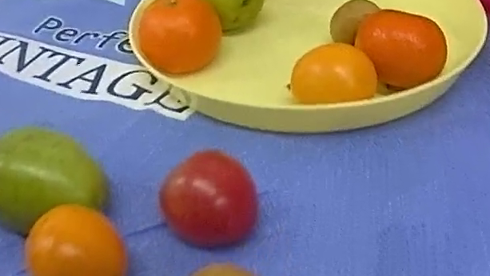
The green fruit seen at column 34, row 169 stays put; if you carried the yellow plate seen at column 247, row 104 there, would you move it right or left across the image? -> Left.
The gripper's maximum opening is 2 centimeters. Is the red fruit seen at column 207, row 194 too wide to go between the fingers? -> Yes.
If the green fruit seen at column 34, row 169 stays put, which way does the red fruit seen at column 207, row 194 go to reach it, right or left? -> Left.
